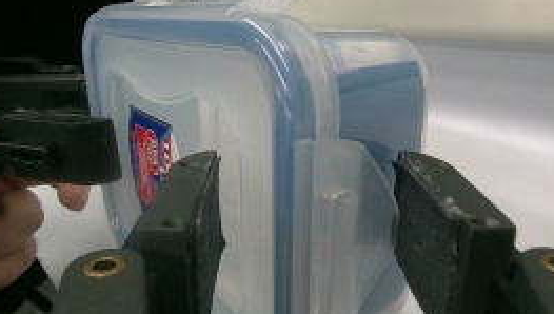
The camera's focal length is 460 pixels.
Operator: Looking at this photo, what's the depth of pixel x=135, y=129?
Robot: 0.164 meters
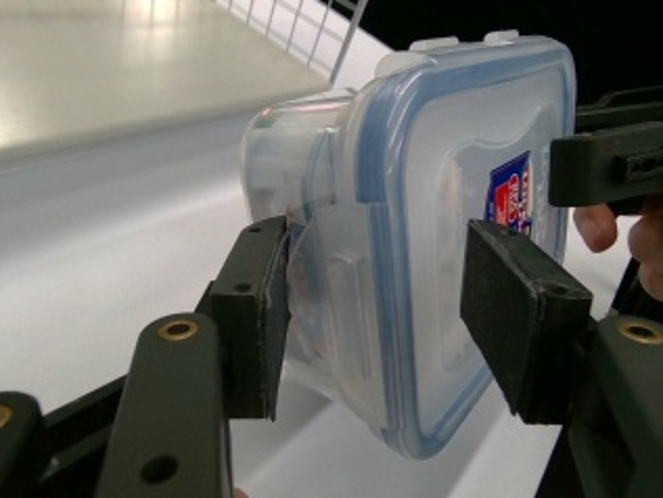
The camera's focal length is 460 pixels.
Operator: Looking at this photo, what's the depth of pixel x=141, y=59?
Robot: 0.302 meters
